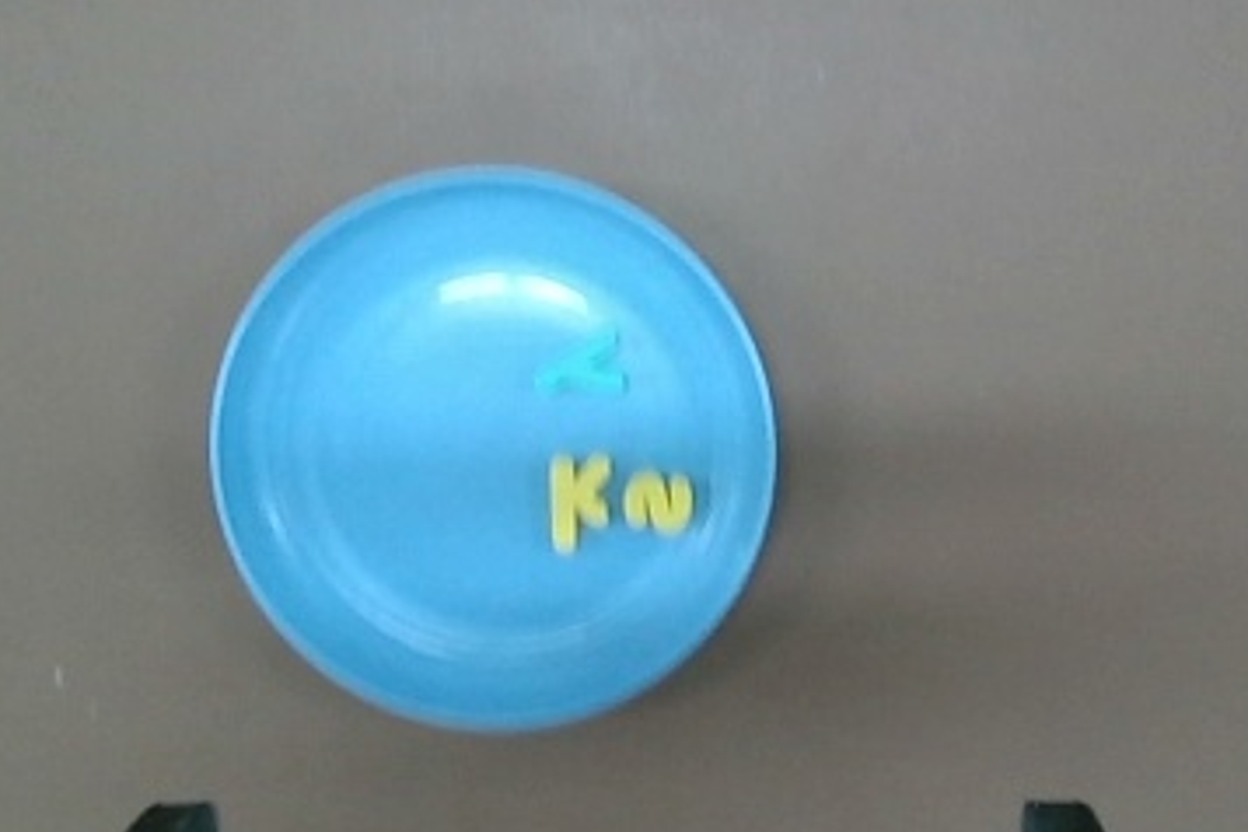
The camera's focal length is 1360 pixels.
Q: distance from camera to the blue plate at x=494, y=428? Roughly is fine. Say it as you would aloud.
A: Nineteen inches
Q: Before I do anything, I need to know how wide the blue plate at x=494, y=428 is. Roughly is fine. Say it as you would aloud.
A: Eight inches
